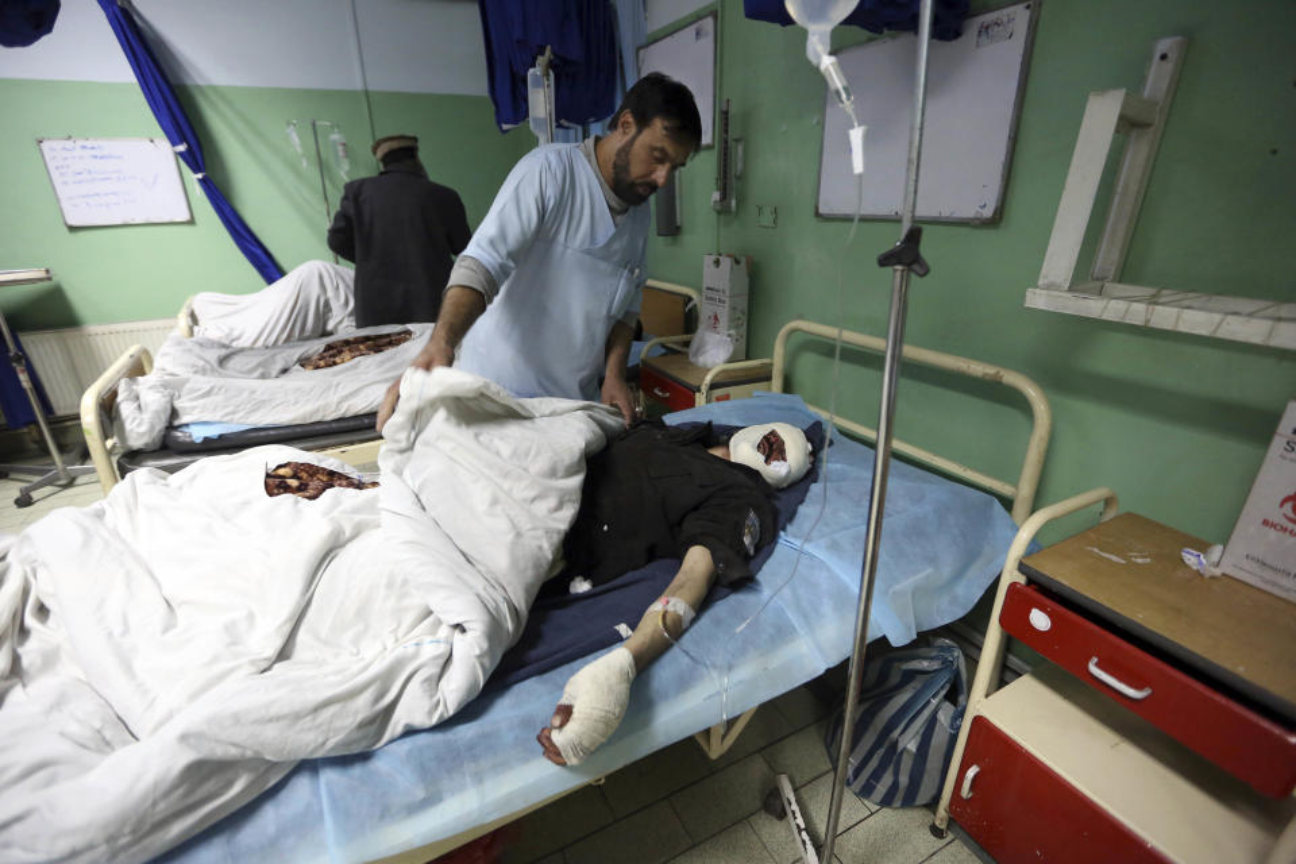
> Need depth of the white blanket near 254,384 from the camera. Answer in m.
2.441
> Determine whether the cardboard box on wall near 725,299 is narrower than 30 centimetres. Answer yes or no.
yes
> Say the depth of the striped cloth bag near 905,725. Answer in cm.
155.6
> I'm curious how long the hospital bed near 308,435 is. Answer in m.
2.008
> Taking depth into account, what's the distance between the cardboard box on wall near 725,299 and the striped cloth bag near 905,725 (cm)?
147.1
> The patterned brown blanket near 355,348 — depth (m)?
2.789
